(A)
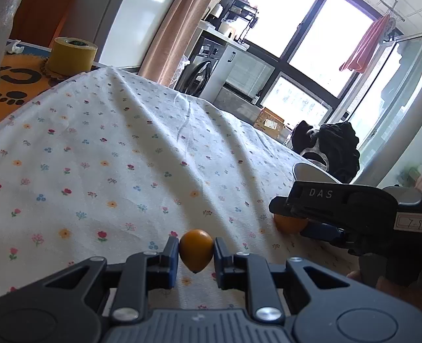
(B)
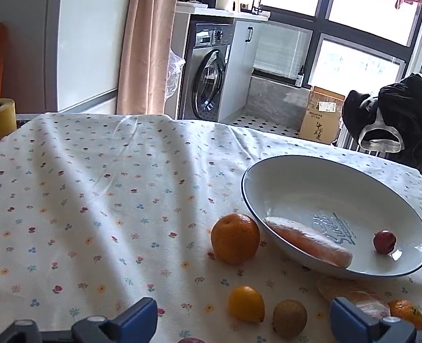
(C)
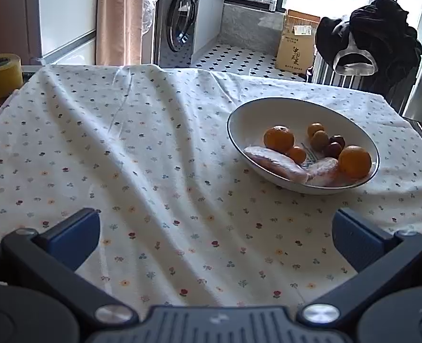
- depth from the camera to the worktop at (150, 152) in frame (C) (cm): 44.4
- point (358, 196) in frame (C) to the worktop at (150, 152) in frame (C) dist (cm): 27.0
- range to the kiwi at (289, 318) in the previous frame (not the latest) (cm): 20.8
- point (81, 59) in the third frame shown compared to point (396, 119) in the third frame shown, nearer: point (396, 119) in the third frame shown
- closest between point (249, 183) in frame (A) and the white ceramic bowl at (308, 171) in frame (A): point (249, 183) in frame (A)
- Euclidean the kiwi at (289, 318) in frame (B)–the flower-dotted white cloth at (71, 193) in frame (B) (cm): 23.4
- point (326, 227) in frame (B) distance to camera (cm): 33.2
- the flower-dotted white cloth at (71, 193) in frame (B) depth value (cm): 31.1
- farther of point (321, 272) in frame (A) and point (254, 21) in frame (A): point (254, 21) in frame (A)
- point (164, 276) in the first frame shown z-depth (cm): 9.2
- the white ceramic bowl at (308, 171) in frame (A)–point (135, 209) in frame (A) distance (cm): 30.0
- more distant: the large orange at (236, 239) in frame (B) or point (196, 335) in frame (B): large orange at (236, 239) in frame (B)
